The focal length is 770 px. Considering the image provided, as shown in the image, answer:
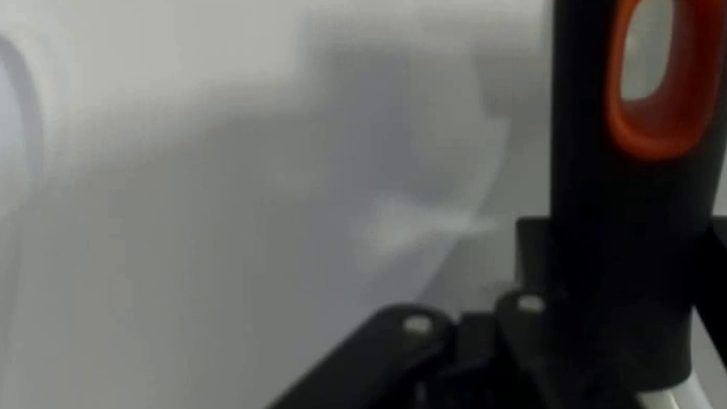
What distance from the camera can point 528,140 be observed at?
0.207 meters

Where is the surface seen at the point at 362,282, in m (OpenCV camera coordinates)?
(0.000, 0.022, 0.226)

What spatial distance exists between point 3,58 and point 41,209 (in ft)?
0.132

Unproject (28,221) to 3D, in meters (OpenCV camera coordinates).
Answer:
(-0.087, 0.004, 0.221)

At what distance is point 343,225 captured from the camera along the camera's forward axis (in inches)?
8.63

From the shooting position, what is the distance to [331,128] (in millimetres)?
208

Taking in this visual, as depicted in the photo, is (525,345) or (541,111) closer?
(525,345)

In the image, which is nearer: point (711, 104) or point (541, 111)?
point (711, 104)

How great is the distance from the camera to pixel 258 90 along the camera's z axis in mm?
205

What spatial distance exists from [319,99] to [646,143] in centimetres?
9.5

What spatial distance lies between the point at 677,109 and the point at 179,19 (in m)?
0.124

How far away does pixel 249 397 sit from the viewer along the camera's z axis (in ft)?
0.793

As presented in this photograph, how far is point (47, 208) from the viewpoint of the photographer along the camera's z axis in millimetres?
220

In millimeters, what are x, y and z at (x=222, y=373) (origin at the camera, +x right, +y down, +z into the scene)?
(-41, 50, 239)

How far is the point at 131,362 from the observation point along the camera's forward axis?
238mm

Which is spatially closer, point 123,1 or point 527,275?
point 527,275

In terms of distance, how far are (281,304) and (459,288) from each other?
52 mm

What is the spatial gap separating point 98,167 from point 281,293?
59mm

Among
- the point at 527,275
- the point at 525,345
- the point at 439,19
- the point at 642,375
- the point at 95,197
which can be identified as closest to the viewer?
the point at 525,345

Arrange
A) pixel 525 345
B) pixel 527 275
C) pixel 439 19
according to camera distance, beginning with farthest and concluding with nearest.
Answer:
pixel 439 19 → pixel 527 275 → pixel 525 345

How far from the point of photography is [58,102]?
20.8 centimetres

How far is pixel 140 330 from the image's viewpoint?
234 millimetres
